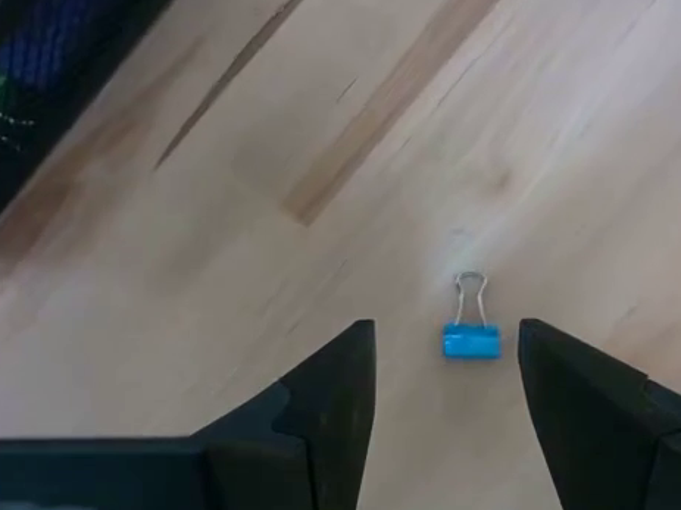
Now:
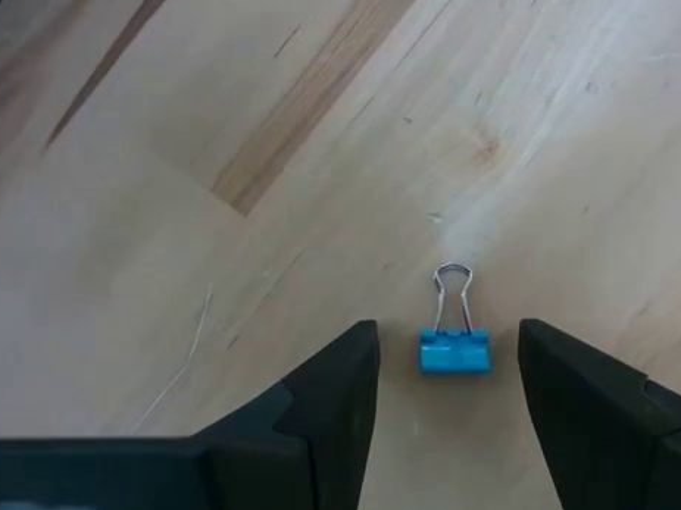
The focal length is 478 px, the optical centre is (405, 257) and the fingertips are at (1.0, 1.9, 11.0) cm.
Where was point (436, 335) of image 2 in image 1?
[457, 327]
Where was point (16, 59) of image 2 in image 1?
[134, 103]
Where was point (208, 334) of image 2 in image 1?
[272, 322]
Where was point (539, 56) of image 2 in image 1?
[544, 106]
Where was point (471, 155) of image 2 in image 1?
[488, 184]
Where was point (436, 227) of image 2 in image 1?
[459, 241]
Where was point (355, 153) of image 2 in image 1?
[396, 181]
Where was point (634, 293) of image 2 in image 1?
[621, 297]
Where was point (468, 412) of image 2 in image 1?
[483, 393]
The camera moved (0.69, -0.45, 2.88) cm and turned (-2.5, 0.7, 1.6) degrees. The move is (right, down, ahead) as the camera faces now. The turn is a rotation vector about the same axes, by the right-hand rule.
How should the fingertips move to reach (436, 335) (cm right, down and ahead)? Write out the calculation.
Match in image 1: (457, 327)
Lens distortion: small
With the camera's turn undone = (457, 327) rotated by (2.5, -0.7, -1.6) degrees = (452, 304)
Shift in y = 304 - 335 = -31 px
Pixels from centre = 304 - 257 = 47 px
Depth = (focal length · move down - pixels from centre · move ahead) / shift = (478 · (-0.45) - 47 · 2.88) / (-31) = (-215.1 - 135.36) / (-31) = -350.46 / (-31) = 11.3 cm
Right of the camera = (x - centre x) · depth / focal length = (436 - 405) · 11.3 / 478 = 0.7 cm
Down from the camera = (y - centre y) · depth / focal length = (335 - 257) · 11.3 / 478 = 1.8 cm
From the fingertips = (right, down, depth) - fingertips = (0.7, 1.8, 11.3) - (1.0, 1.9, 11.0) = (-0.3, -0.1, 0.3) cm
Between the fingers? yes
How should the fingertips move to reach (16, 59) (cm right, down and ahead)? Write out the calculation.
Match in image 1: (134, 103)
Lens distortion: small
With the camera's turn undone = (134, 103) rotated by (2.5, -0.7, -1.6) degrees = (117, 86)
Shift in x = 117 - 16 = 101 px
Pixels from centre = 117 - 405 = -288 px
Depth = (focal length · move right - pixels from centre · move ahead) / shift = (478 · 0.69 - (-288) · 2.88) / 101 = (329.82 - (-829.44)) / 101 = 1159.26 / 101 = 11.5 cm
Right of the camera = (x - centre x) · depth / focal length = (16 - 405) · 11.5 / 478 = -9.4 cm
Down from the camera = (y - centre y) · depth / focal length = (59 - 257) · 11.5 / 478 = -4.8 cm
From the fingertips = (right, down, depth) - fingertips = (-9.4, -4.8, 11.5) - (1.0, 1.9, 11.0) = (-10.4, -6.7, 0.5) cm
Between the fingers? no
